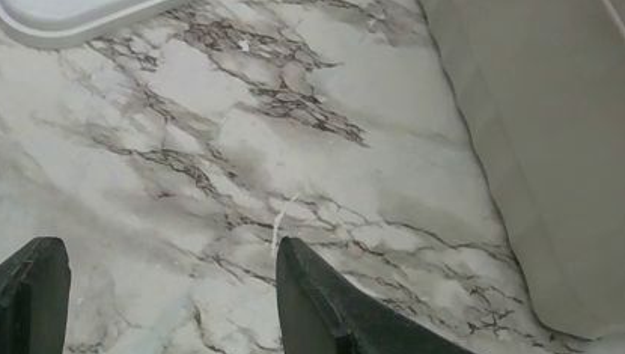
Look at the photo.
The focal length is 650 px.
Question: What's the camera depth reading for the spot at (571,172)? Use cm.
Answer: 29.3

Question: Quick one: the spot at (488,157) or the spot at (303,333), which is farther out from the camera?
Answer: spot at (488,157)

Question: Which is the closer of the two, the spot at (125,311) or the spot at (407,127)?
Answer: spot at (125,311)

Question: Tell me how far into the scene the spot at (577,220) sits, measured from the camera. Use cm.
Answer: 29.2

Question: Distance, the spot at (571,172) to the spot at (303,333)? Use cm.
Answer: 21.5

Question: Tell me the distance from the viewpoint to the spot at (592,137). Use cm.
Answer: 27.5

